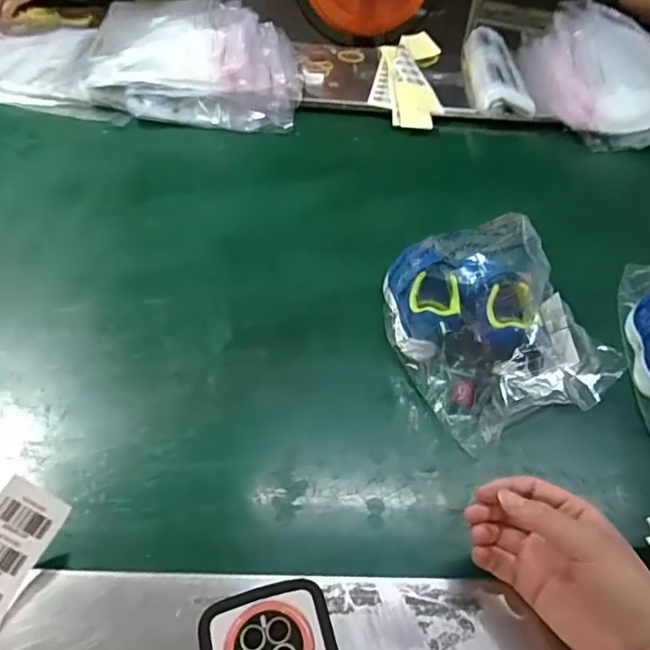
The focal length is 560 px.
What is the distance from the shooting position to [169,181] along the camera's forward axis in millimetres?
758

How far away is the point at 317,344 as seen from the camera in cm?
58.1

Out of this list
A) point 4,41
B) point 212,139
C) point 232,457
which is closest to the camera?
point 232,457

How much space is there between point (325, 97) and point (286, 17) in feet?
1.259

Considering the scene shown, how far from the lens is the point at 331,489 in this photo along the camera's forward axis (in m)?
0.472

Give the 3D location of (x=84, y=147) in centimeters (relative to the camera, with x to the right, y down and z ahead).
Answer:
(-35.2, -25.9, 82.4)

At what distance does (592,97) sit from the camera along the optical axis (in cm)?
97.1

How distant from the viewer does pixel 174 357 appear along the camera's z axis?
555 mm

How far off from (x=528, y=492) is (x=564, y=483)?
11.4 centimetres

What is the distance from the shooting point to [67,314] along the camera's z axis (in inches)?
23.50

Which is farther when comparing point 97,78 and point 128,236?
point 97,78

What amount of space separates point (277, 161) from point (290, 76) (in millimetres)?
230

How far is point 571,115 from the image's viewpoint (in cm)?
100.8

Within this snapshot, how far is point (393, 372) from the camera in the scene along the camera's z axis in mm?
569

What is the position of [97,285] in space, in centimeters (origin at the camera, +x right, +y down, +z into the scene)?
(-25.3, -4.4, 62.5)

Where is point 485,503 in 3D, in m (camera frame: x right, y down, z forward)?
(0.114, 0.127, 0.402)

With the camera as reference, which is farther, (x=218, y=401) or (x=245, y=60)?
(x=245, y=60)

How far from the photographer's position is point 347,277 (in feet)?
2.190

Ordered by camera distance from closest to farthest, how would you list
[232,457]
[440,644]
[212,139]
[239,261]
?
1. [440,644]
2. [232,457]
3. [239,261]
4. [212,139]

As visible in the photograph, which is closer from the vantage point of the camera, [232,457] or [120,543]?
[120,543]

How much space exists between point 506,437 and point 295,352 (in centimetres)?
21.7

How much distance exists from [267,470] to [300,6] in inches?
43.10

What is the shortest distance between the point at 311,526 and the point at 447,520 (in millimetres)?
110
